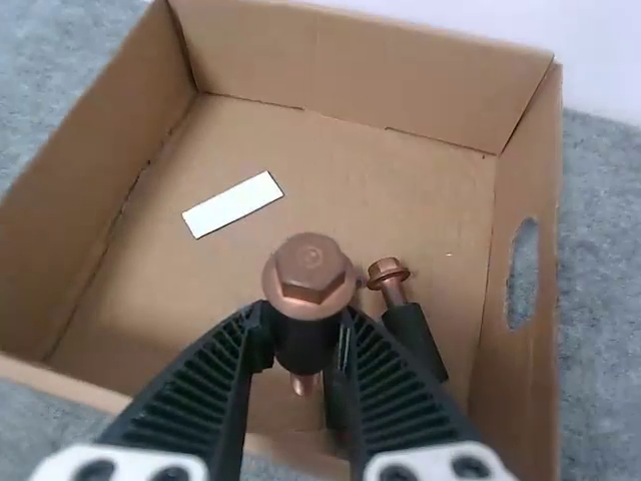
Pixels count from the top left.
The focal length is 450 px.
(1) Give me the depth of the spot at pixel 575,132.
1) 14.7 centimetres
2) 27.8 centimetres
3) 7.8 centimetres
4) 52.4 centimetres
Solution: 2)
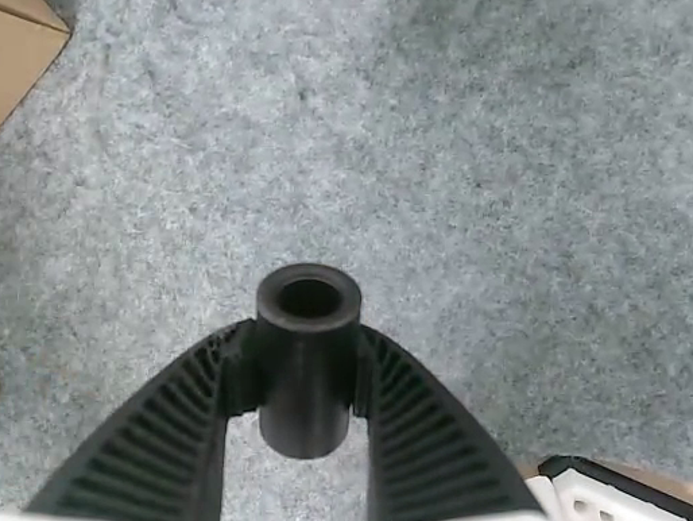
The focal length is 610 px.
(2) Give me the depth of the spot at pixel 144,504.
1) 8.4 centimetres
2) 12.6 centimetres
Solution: 1)
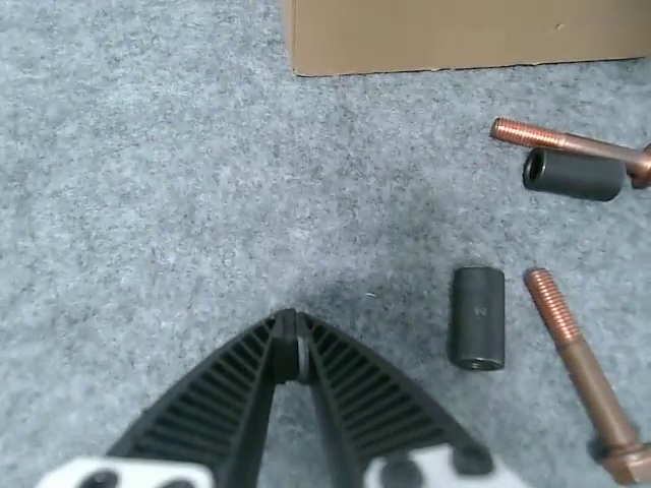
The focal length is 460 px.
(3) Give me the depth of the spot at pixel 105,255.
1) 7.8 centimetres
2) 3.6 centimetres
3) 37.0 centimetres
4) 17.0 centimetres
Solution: 4)
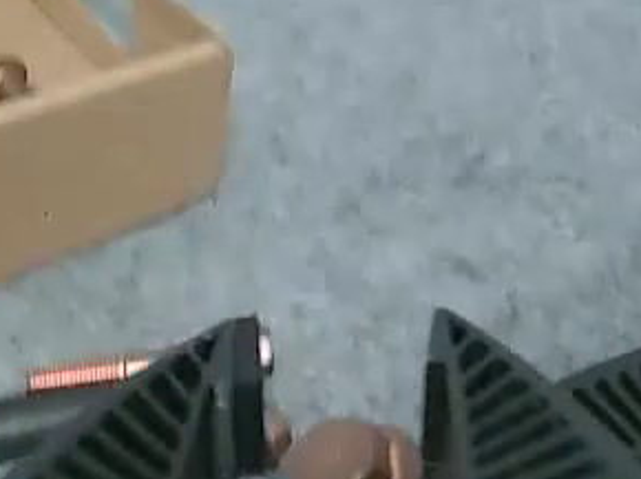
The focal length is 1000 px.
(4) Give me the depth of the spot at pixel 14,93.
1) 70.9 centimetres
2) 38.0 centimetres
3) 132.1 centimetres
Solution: 2)
